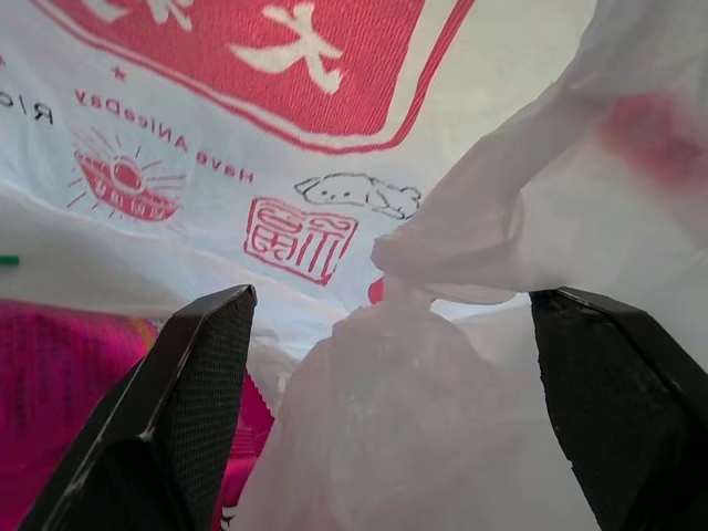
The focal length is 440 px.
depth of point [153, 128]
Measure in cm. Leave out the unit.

19.7

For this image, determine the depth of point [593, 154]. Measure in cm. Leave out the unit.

10.2

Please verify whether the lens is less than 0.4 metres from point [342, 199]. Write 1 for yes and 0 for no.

1

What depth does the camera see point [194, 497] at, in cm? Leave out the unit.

6.7

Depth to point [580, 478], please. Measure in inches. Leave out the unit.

3.1

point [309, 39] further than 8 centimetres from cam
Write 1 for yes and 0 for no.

1

